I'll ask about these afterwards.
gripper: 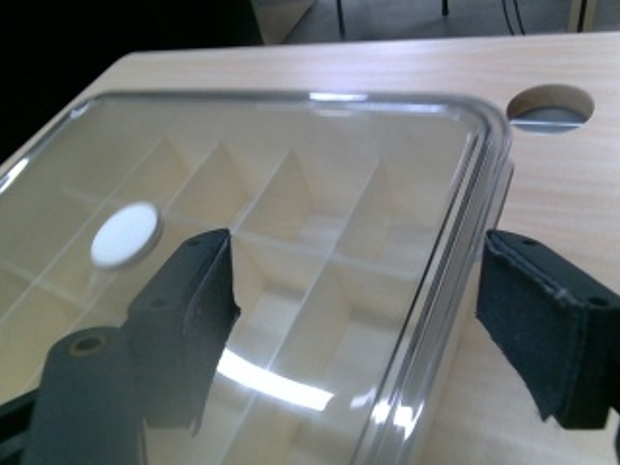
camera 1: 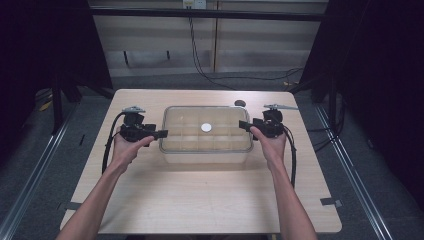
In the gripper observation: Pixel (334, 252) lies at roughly 7.4 inches from the camera.
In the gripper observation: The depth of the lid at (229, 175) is 11.2 inches.
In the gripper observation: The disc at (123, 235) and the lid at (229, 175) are 4.1 inches apart.
